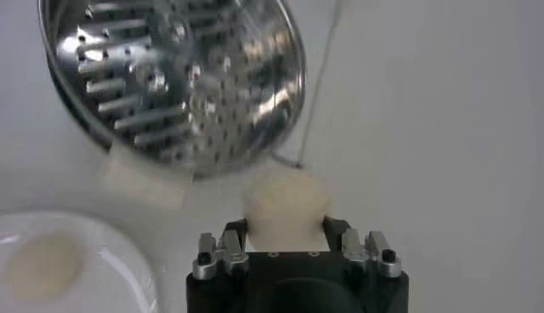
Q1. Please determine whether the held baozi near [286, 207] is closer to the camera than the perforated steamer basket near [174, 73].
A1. Yep.

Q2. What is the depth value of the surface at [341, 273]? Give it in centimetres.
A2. The depth is 15.2 cm.

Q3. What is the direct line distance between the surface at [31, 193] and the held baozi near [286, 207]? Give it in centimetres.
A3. roughly 38.0 cm

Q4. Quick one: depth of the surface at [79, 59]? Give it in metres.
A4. 0.308 m.

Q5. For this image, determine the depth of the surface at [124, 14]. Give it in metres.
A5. Its depth is about 0.338 m.

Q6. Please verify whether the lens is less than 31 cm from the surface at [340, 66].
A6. Nope.

